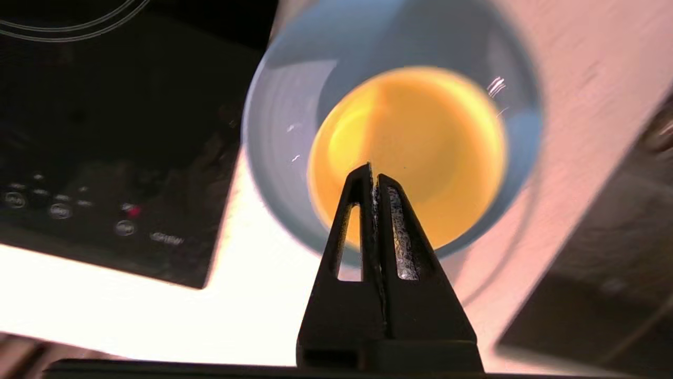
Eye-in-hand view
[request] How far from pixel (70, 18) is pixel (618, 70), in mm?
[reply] Approximately 377 mm.
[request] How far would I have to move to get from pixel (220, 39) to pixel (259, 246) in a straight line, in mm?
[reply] Approximately 153 mm.
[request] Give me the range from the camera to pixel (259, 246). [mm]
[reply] Approximately 273 mm.
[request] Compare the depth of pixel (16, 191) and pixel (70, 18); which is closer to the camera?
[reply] Pixel (70, 18).
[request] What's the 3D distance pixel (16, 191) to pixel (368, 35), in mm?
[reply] Approximately 273 mm.
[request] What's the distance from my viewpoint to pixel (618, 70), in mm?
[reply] Approximately 252 mm.
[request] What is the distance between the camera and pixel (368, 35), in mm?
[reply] Approximately 225 mm.
